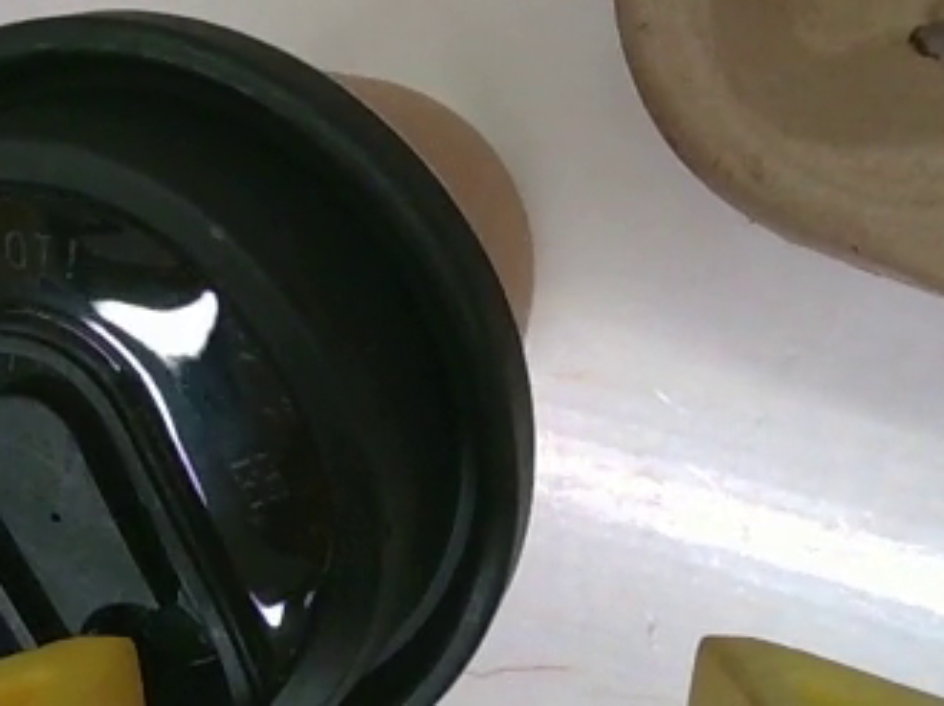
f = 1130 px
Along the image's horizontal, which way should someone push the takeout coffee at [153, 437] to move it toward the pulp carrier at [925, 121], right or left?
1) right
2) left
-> 1
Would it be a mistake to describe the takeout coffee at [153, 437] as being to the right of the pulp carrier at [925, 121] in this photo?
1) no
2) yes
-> 2
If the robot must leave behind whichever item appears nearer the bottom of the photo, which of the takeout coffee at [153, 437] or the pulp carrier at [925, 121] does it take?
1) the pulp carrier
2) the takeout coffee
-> 1
